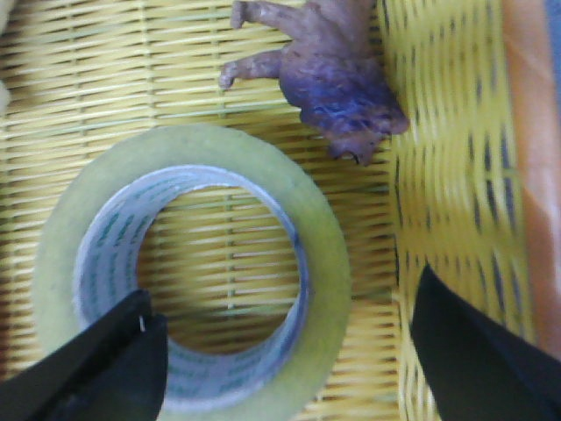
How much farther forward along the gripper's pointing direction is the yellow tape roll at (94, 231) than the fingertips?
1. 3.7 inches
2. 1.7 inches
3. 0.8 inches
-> 2
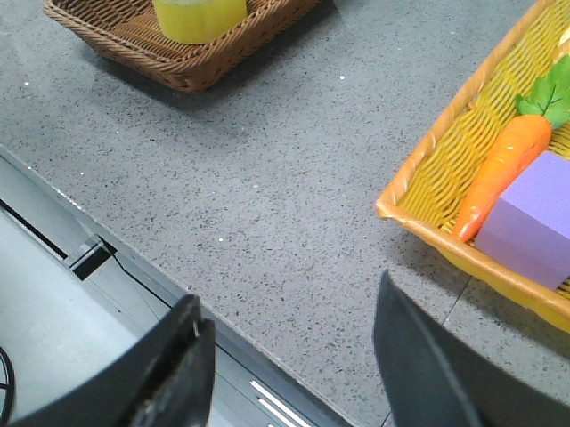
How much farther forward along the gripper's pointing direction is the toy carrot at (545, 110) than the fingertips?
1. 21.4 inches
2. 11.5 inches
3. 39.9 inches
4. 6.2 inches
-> 2
